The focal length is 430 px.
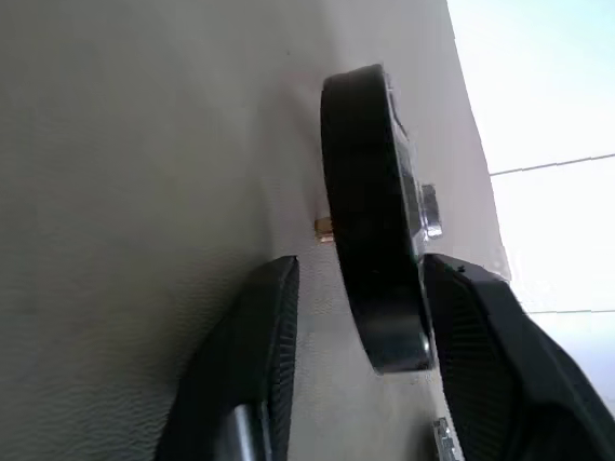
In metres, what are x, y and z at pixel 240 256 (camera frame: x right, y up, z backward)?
(-0.015, -0.006, -0.094)

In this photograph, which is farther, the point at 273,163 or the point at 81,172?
the point at 273,163

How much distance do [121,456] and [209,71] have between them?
0.251 ft

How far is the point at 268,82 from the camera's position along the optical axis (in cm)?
11.6

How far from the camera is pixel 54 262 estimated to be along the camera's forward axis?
63 mm

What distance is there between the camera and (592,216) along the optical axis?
28.02 inches

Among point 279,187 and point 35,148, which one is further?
point 279,187

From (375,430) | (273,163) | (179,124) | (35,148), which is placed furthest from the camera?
(375,430)

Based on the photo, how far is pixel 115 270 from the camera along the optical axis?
7.0cm

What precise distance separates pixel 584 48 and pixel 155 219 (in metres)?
0.617

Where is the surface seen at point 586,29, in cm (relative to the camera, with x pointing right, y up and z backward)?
(33.6, 24.3, -50.2)

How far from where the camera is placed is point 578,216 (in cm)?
71.8

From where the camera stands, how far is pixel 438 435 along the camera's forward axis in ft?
0.618

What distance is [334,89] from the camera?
0.105 metres

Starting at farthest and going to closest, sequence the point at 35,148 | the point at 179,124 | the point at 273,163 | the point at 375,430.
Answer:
the point at 375,430
the point at 273,163
the point at 179,124
the point at 35,148

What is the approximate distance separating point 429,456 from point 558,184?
62.9 cm

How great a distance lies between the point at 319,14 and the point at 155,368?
0.134m

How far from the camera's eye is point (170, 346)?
0.246ft

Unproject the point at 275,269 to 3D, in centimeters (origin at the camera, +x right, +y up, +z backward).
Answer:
(-0.7, -0.8, -9.3)

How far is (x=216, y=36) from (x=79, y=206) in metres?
0.055

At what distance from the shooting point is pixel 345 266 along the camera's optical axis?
3.69 inches

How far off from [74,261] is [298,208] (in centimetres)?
6.5

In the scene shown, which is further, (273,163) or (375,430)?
(375,430)
